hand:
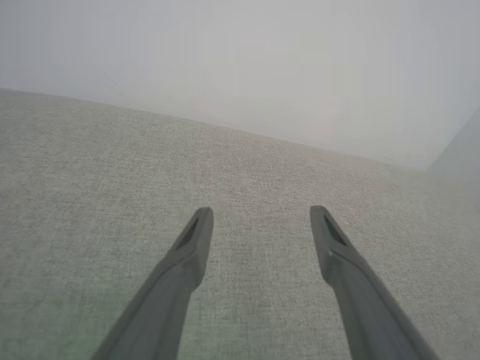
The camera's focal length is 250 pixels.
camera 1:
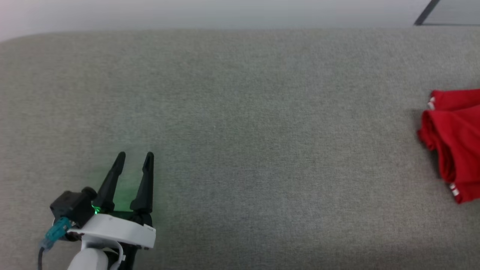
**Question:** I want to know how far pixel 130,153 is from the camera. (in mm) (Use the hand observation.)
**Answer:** 233 mm.

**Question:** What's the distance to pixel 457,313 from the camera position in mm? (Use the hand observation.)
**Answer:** 161 mm.

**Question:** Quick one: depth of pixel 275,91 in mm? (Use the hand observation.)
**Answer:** 489 mm.

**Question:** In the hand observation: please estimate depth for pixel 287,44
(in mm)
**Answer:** 435 mm.

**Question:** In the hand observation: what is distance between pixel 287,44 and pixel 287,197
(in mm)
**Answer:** 345 mm.

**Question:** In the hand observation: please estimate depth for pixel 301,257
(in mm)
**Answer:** 171 mm.

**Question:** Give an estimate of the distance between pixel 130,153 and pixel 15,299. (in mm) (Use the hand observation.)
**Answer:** 137 mm.

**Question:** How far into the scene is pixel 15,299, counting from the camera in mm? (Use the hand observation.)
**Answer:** 124 mm.

